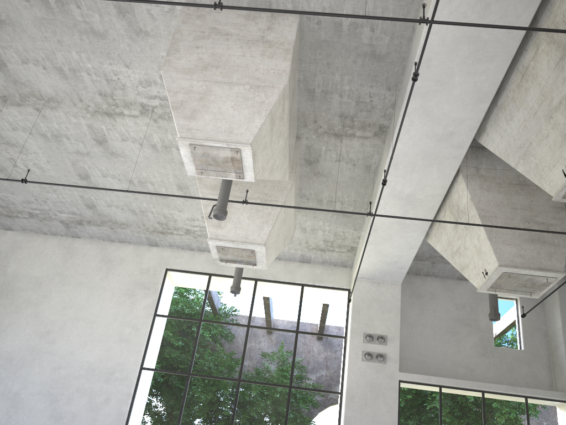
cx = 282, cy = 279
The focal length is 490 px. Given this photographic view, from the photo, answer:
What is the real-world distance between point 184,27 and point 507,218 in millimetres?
6694

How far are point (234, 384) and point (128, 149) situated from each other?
17.5 metres

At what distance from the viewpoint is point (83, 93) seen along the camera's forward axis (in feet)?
33.2

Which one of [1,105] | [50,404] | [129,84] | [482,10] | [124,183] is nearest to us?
[482,10]

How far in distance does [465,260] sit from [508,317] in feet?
103

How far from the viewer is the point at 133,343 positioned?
14.6m

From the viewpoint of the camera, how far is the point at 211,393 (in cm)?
2572

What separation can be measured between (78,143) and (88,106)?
4.83ft

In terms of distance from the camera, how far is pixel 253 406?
2624 centimetres

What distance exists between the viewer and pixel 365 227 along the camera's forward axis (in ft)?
41.9

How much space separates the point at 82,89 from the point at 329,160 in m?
5.43

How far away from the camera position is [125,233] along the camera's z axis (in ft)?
50.7

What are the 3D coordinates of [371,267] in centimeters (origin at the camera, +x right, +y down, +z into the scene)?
(251, -37, 1376)

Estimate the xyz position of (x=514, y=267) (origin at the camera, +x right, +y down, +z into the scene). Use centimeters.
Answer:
(421, -24, 883)

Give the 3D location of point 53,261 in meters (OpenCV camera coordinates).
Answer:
(-7.46, -0.61, 15.80)

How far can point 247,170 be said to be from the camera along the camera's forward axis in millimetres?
7135

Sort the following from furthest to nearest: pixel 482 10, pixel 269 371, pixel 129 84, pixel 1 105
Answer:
pixel 269 371 → pixel 1 105 → pixel 129 84 → pixel 482 10

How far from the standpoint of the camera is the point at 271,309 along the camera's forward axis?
107 feet

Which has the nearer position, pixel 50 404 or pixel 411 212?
pixel 411 212

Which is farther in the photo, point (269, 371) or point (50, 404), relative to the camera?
point (269, 371)

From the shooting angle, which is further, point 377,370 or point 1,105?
point 377,370

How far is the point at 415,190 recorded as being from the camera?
1040cm

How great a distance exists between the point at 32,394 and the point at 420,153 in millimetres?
12304
